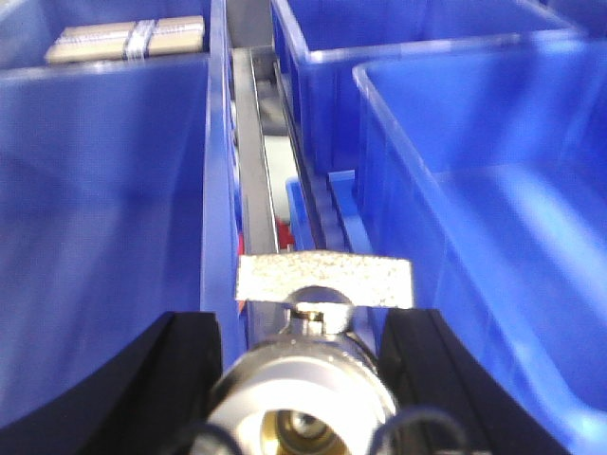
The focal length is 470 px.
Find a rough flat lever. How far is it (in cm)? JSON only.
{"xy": [324, 281], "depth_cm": 12.3}
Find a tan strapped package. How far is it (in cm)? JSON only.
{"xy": [128, 39], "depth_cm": 78.1}
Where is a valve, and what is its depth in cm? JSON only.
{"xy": [302, 399], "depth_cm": 9.1}
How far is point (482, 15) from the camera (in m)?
0.743
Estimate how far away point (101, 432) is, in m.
0.065
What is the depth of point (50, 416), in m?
0.069
